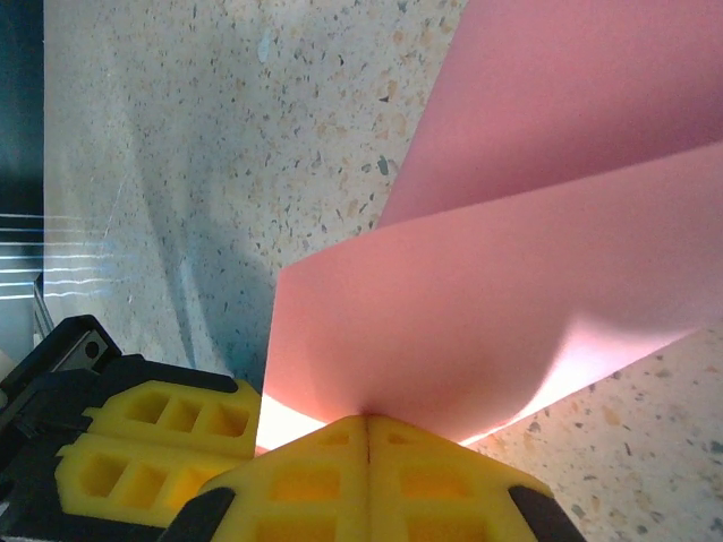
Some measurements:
Input: the depth at the spot at column 82, row 145 in m?
Output: 0.353
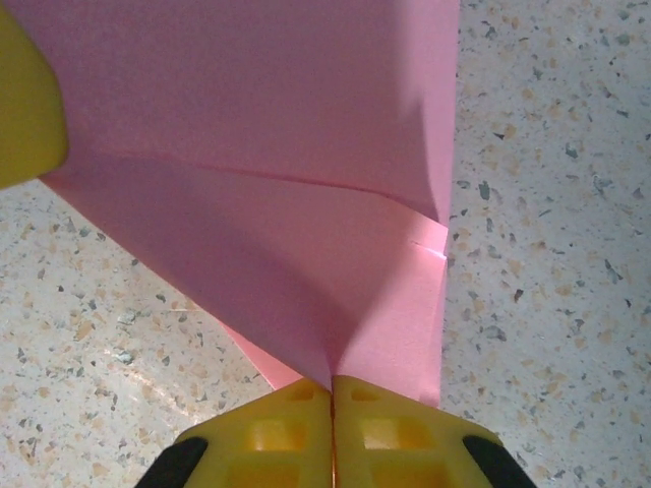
Input: the depth at the spot at column 506, row 167 in m?
Output: 0.109
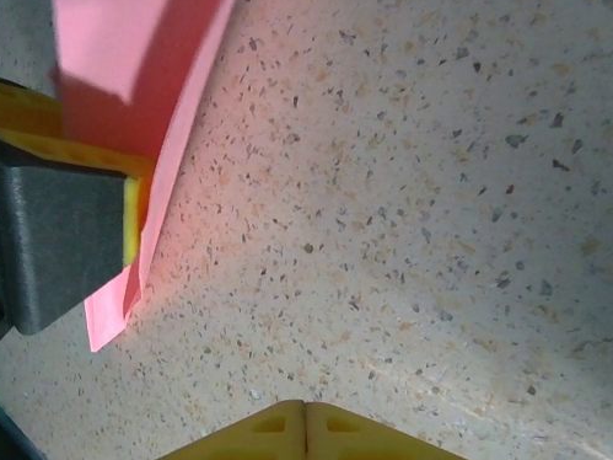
Input: the depth at the spot at column 361, row 330 in m?
Output: 0.148
